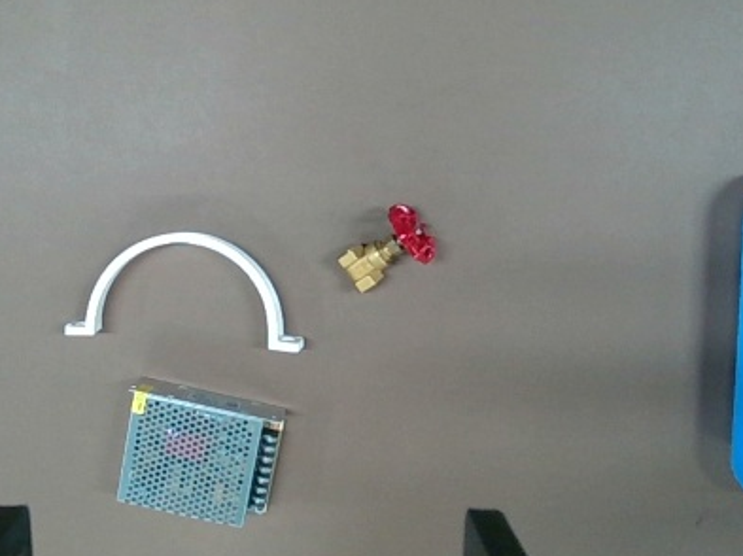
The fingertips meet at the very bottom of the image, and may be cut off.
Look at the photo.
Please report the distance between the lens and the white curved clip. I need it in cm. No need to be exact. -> About 60 cm
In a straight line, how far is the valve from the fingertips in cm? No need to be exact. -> About 43 cm
